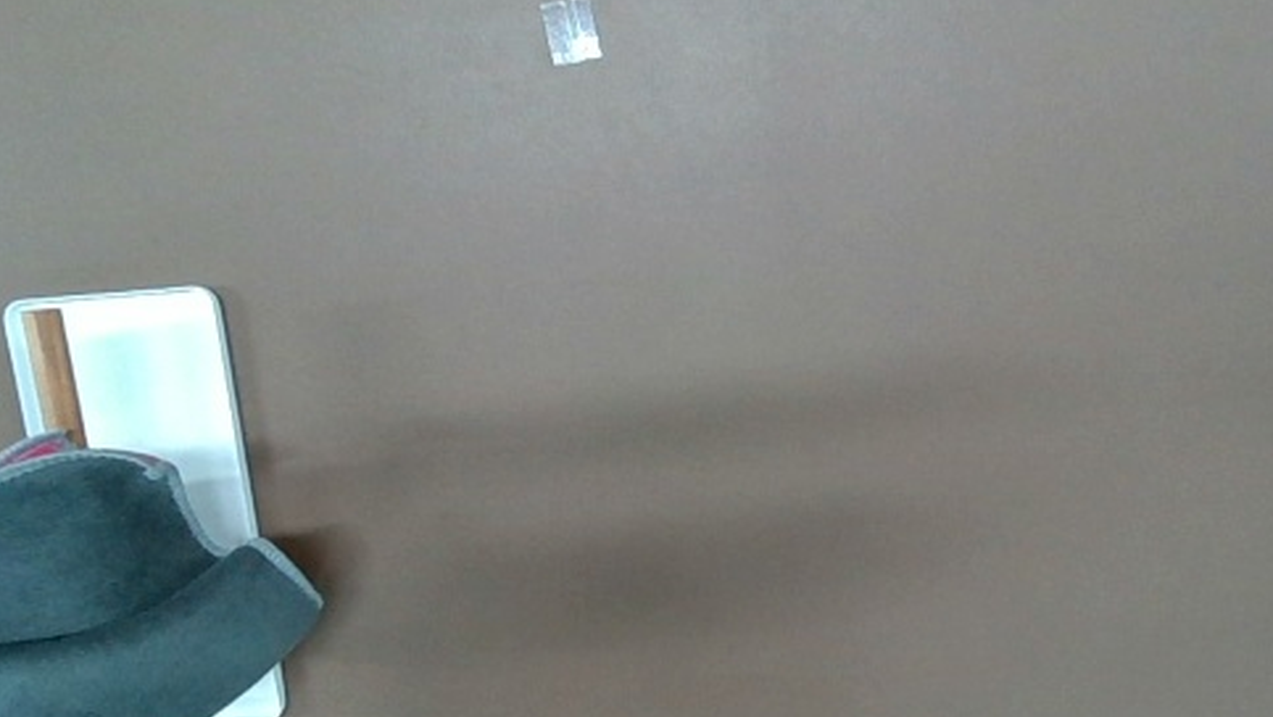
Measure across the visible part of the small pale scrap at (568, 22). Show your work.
Real size ≈ 3.1 cm
Edges: (564, 1), (578, 62)
Size in the image = sqrt((578 - 564)^2 + (62 - 1)^2) = 63 px
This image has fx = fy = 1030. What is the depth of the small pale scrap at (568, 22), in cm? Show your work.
Depth = focal length * real size / size in the image = 1030 * 3.1 / 63 = 50.7 cm
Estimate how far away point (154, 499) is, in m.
0.454
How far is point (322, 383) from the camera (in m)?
0.533
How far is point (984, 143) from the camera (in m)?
0.519
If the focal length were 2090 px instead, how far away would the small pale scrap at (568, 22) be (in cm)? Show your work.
Depth = focal length * real size / size in the image = 2090 * 3.1 / 63 = 102.8 cm
